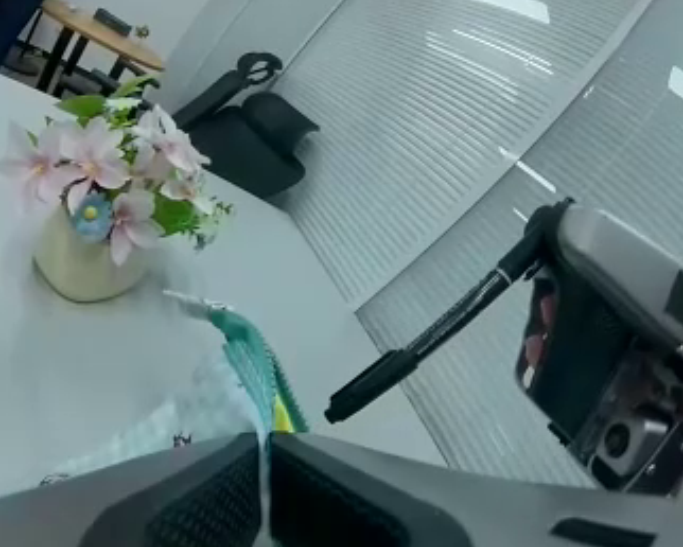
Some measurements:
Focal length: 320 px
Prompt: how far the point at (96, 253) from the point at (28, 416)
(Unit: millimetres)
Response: 151 millimeters

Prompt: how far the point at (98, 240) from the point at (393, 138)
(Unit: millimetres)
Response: 888 millimeters

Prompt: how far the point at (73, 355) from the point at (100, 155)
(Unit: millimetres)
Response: 176 millimeters

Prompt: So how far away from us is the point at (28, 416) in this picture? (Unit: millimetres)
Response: 150 millimeters

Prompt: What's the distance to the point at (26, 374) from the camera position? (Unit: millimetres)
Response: 166 millimeters

